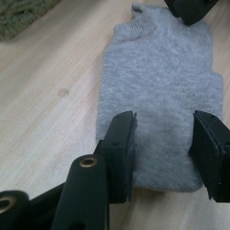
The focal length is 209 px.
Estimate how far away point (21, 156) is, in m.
0.102
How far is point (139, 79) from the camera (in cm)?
11.6
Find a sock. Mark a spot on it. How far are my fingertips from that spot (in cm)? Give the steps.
Where the fingertips would meet: pixel (161, 128), depth ≈ 11.4 cm
Sock: pixel (161, 90), depth ≈ 11.4 cm
Forward = object depth - fingertip depth = 11.4 - 11.4 = 0.0 cm
Right of the fingertips ≈ 0.0 cm
Down from the fingertips ≈ -2.1 cm
Total distance = √(forward² + right² + down²) = √(0.0² + 0.0² + (-2.1)²) = 2.1 cm
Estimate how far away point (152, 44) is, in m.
0.137
